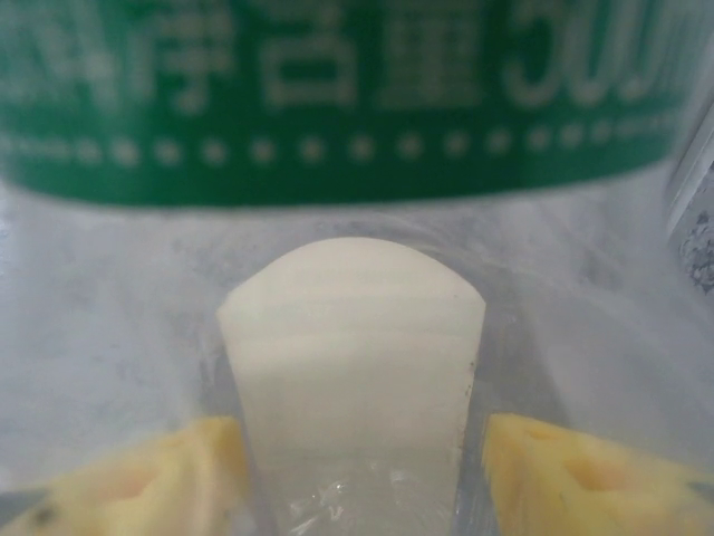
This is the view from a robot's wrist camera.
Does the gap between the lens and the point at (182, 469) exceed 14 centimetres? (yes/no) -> No.
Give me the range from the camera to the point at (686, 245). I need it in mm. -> 360 millimetres.
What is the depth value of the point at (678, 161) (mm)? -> 337 millimetres.
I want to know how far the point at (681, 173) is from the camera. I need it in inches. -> 13.4 inches.
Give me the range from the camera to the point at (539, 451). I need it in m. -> 0.075 metres.
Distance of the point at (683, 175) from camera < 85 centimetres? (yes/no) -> Yes.
